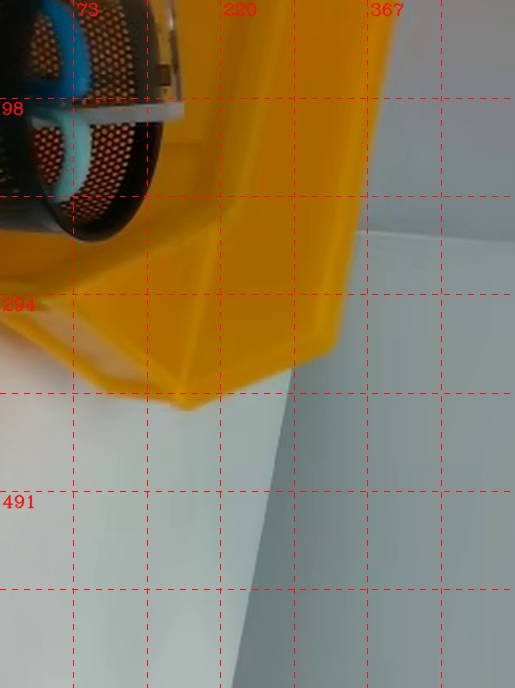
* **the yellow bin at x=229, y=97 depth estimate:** 41.3 cm
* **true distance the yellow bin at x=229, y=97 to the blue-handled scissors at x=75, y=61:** 11.3 cm
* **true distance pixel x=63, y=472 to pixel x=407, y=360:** 39.1 cm
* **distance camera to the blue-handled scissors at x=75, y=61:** 30.6 cm
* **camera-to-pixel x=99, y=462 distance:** 59.3 cm
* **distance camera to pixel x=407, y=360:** 89.4 cm
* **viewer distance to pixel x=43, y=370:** 53.3 cm
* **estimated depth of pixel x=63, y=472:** 56.1 cm
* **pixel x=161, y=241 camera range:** 40.2 cm
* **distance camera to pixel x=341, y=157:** 53.8 cm
